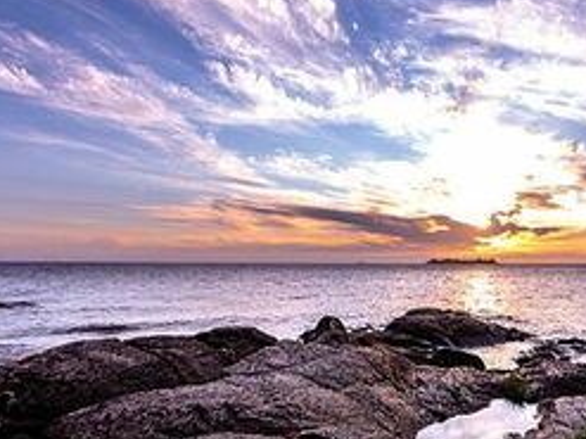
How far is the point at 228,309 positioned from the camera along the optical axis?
239 ft

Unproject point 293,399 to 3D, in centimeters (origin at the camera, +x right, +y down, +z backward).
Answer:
(9, 423, -1286)

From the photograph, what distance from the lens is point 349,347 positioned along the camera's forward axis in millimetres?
20166

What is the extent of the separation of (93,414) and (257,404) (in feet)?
10.2

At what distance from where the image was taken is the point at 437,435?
13775 mm

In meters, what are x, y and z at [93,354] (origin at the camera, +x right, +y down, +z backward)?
(-4.96, 3.77, -16.09)

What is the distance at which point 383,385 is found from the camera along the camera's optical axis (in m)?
17.1

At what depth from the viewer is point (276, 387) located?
535 inches

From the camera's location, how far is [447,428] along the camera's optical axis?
14.7 metres

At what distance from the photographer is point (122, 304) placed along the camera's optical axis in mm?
80515

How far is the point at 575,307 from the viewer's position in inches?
2783

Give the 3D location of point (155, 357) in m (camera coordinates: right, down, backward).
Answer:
(-3.72, 4.18, -17.27)

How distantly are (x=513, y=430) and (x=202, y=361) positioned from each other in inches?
381

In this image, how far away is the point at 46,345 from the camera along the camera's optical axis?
43079mm
